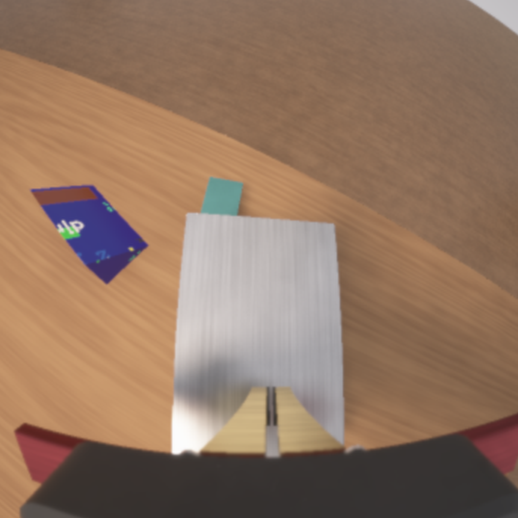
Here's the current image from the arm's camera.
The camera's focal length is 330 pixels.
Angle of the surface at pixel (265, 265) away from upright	90°
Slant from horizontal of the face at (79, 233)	47°
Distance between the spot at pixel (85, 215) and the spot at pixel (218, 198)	10.4 centimeters
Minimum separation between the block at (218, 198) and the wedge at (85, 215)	4.5 centimeters
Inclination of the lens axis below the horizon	69°
